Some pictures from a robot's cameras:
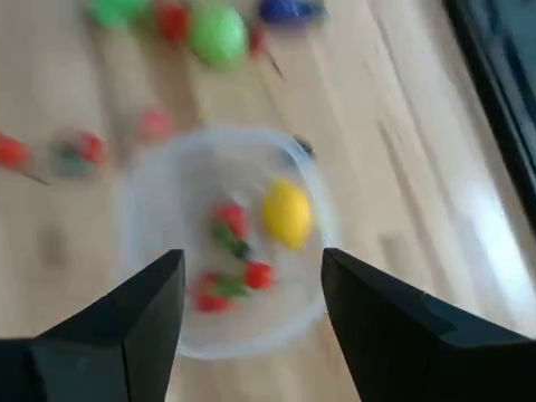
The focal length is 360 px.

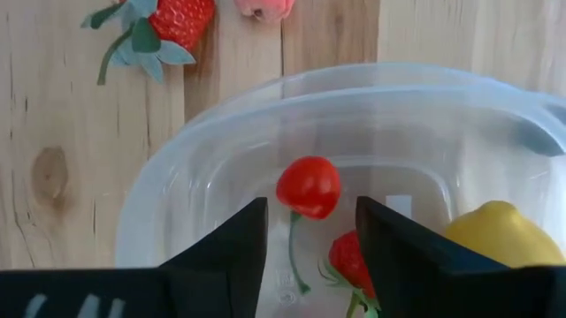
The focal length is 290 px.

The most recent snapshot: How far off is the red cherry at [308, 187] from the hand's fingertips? 1.5 cm
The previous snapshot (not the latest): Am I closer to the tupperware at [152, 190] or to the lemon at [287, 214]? The lemon
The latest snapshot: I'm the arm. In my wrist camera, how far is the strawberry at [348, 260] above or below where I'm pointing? Down 3.2 cm
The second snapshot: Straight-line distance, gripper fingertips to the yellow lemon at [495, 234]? 6.1 cm
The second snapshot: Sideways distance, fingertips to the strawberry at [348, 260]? Right 1.8 cm
